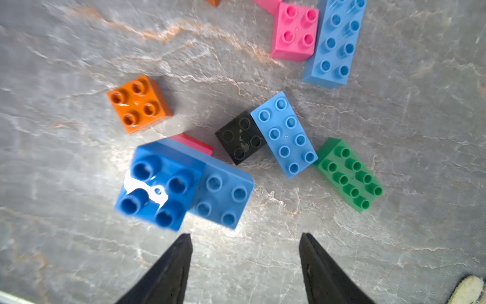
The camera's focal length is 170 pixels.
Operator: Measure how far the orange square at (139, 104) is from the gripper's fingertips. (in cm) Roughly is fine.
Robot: 12 centimetres
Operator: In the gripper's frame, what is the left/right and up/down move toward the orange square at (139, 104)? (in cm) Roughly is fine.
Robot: 8 centimetres left; 6 centimetres up
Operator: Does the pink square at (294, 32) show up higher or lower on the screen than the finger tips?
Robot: higher
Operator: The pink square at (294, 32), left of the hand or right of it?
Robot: right
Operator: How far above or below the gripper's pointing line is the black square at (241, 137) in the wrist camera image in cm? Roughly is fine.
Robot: 3 centimetres up
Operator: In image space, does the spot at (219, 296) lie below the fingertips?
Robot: yes
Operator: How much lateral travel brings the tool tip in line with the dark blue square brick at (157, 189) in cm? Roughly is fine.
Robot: 4 centimetres left
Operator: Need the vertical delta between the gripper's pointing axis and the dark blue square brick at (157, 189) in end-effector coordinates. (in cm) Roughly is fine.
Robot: 3 centimetres up
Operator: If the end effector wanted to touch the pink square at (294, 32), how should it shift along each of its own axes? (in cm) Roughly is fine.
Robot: 4 centimetres right; 10 centimetres up; 9 centimetres forward
